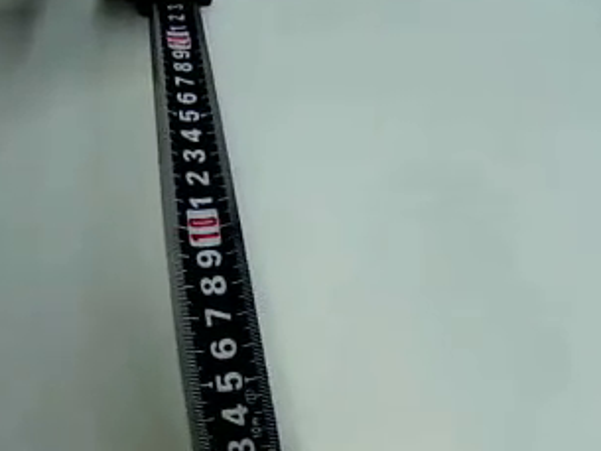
### How far do you reckon point column 594, row 388 is from the blade located at column 215, row 298 in m?
0.161 m

### I want to know how far the blade located at column 215, row 298 is from the camera. [m]
0.116 m

### How far away does point column 196, row 394 sit from the point where this was shot in m?
0.104 m

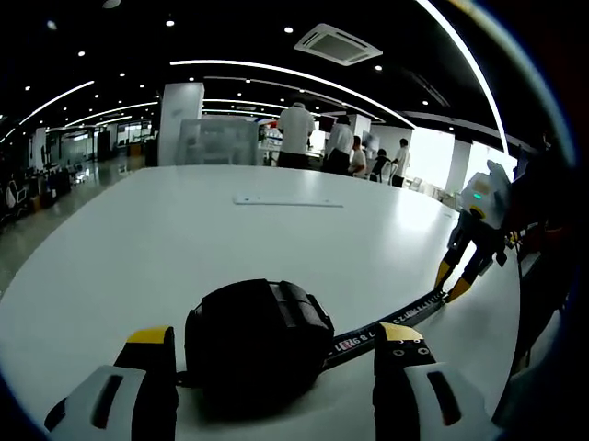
### How far do you reckon the blade located at column 420, row 310 is from the table located at column 185, row 229 in m?
0.359 m

### I want to know how far the power strip located at column 287, row 201 is from the camera. [m]
0.468 m

### How far away does point column 259, row 109 sit from the point where this was shot in m?
5.394 m

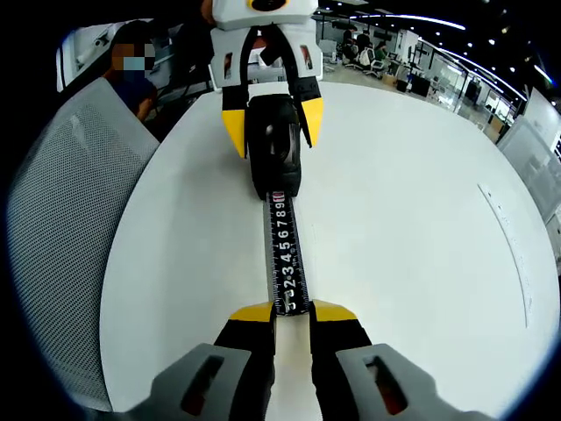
### How far do you reckon point column 383, row 80 is from point column 249, row 239 in m?
4.408 m

### I want to know how far point column 310, row 154 is from the camera. [m]
0.223 m

### How far away does point column 255, row 262 sit from the point where this was shot in m?
0.145 m

